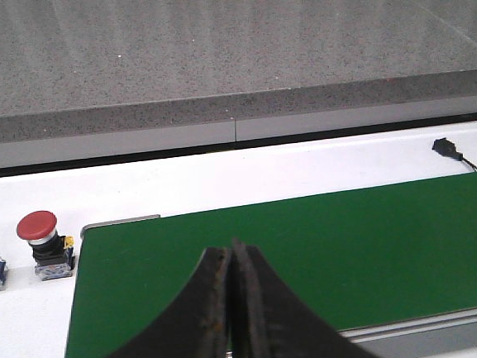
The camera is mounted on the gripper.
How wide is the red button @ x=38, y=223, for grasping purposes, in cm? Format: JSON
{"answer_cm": 3.8}

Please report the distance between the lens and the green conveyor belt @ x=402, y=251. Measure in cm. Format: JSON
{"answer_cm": 36.9}

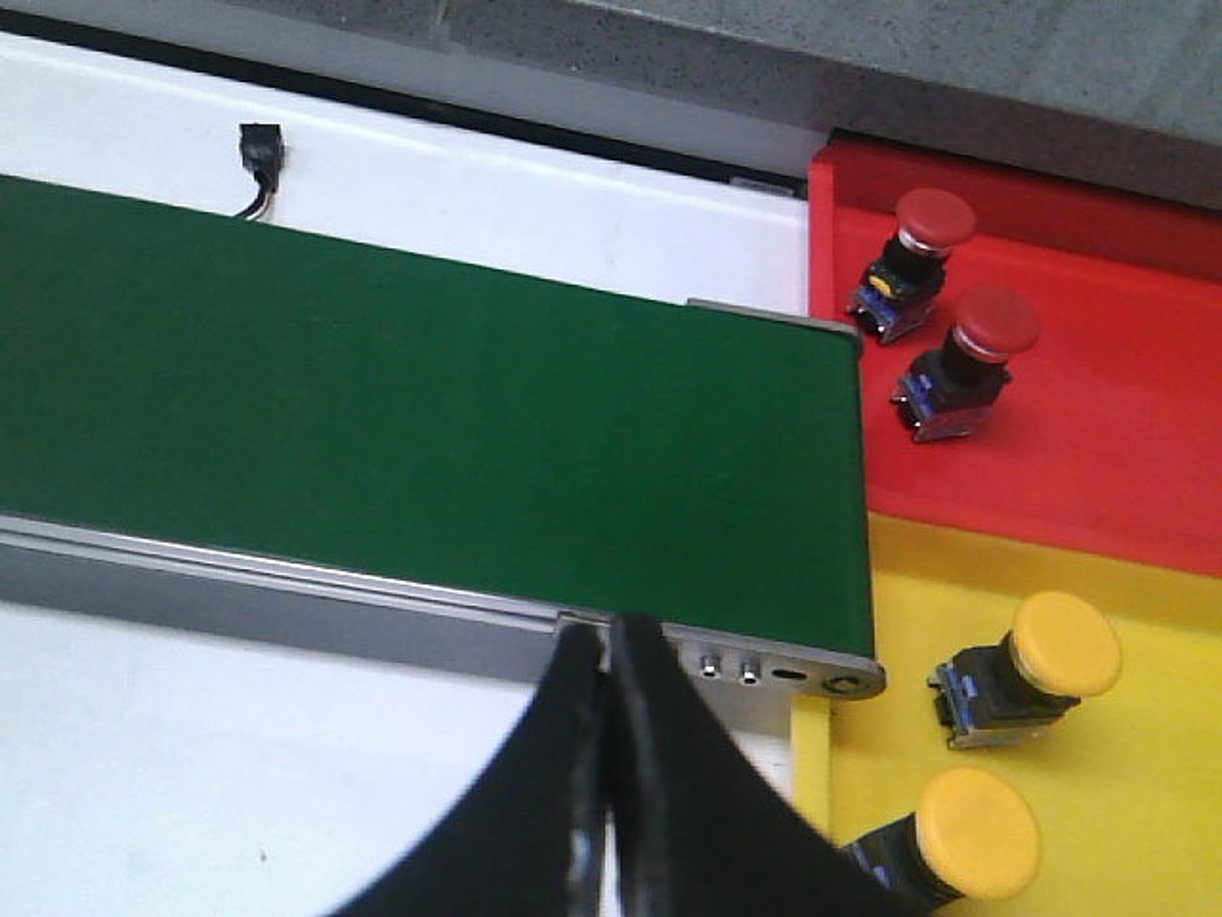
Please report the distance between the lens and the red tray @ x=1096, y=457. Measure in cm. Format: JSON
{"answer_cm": 46.9}

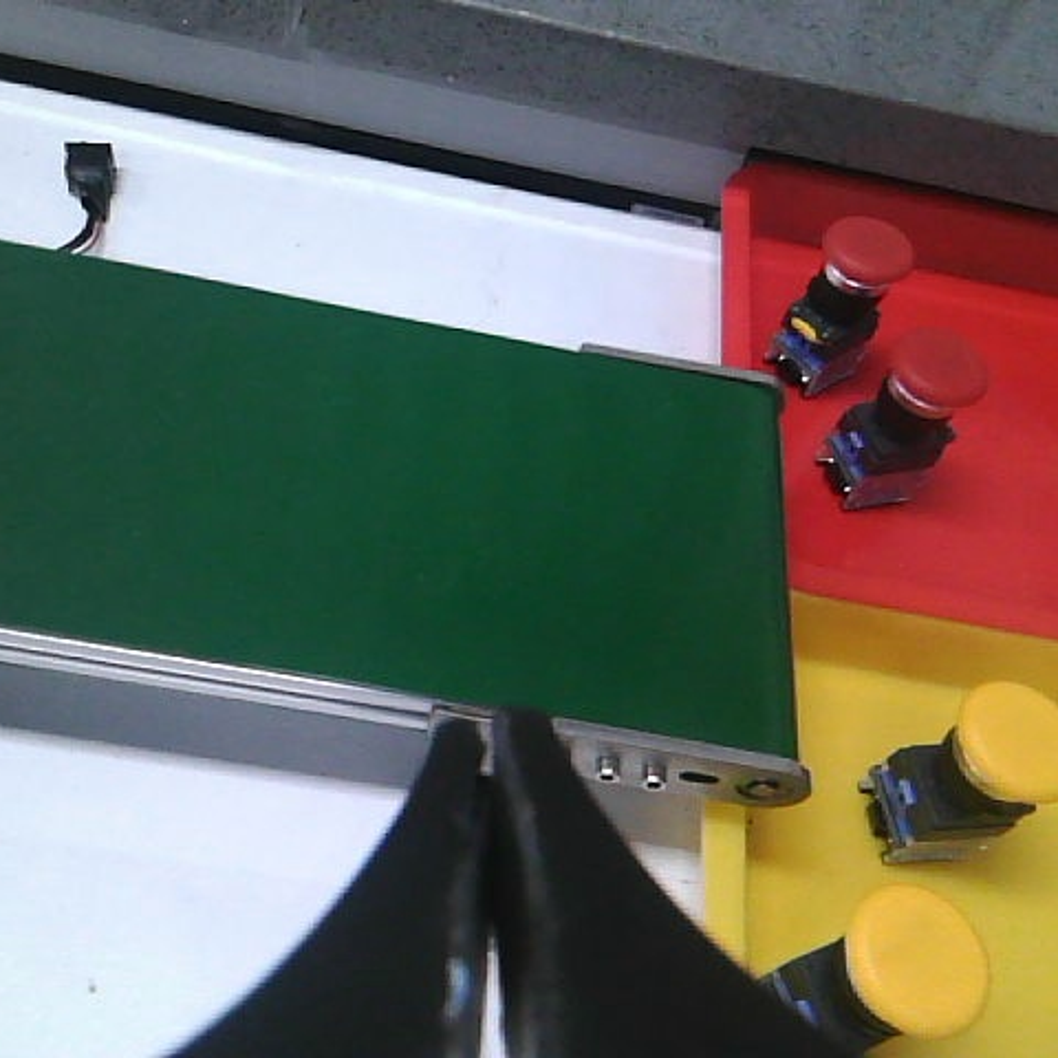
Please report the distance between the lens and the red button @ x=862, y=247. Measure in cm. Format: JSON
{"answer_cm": 44.5}

